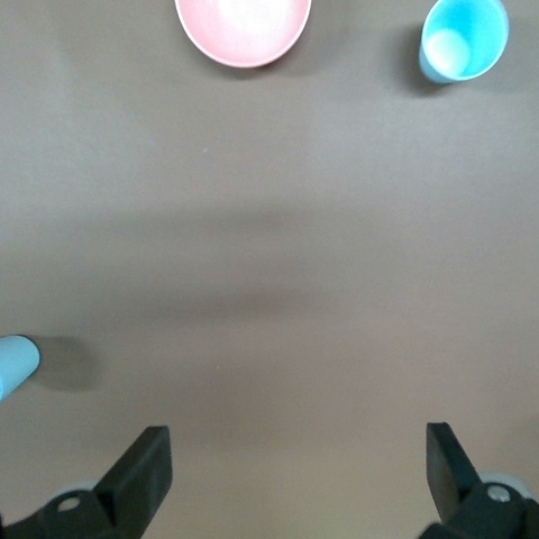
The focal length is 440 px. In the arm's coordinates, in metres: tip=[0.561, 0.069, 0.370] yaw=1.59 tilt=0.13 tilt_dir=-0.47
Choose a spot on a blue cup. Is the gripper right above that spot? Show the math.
Blue cup: at (465, 33)
Where the gripper would land: (336, 249)
Gap right in the picture: about 0.138 m
Gap up in the picture: about 0.232 m
Picture right, in the arm's axes = (cos(yaw), sin(yaw)) = (cos(1.59), sin(1.59)) = (-0.019, 1.000)
Picture up, in the arm's axes = (-sin(yaw), cos(yaw)) = (-1.000, -0.019)
Move = gap right * picture right + gap up * picture up = 0.138 * (-0.019, 1.000) + 0.232 * (-1.000, -0.019) = (-0.235, 0.134) m
New position = tip + move = (0.561, 0.069) + (-0.235, 0.134) = (0.326, 0.203) m
Length of the move = sqrt((-0.235)^2 + 0.134^2) = 0.271 m
Lined up (within 0.02 m)? 0.271 >= 0.02, so no
